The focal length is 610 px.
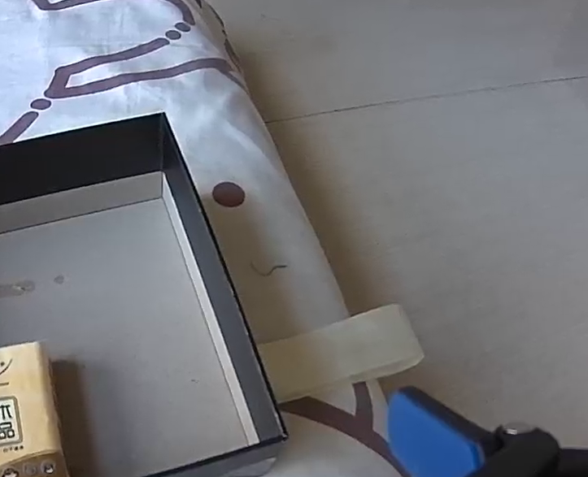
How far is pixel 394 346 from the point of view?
0.32 m

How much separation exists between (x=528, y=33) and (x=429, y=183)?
40.1 centimetres

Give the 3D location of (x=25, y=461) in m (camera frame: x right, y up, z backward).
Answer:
(-0.112, -0.096, -0.228)

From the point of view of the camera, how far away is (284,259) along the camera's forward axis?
13.82 inches

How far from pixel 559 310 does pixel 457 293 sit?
0.388 feet

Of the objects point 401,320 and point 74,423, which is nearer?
point 74,423

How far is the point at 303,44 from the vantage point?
2.410 ft

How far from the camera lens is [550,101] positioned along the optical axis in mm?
764

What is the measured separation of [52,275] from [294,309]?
0.439 ft

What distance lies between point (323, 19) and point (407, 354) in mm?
576

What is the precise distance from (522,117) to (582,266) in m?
0.22

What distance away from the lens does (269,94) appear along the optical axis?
671mm

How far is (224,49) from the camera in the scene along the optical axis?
0.48 meters

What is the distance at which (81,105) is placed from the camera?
15.25 inches

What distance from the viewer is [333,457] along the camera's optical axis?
0.938ft

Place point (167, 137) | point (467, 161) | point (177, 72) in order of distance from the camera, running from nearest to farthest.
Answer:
point (167, 137), point (177, 72), point (467, 161)

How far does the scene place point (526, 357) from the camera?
53.9 cm

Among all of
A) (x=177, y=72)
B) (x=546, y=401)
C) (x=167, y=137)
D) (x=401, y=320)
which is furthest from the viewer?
(x=546, y=401)

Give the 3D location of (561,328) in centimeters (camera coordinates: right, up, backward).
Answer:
(27.1, -8.8, -56.3)

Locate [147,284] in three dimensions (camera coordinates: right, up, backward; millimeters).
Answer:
(-78, -25, -317)

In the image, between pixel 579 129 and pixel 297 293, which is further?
pixel 579 129

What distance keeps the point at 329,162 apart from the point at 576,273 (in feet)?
0.96

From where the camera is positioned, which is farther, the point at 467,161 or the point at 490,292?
the point at 467,161
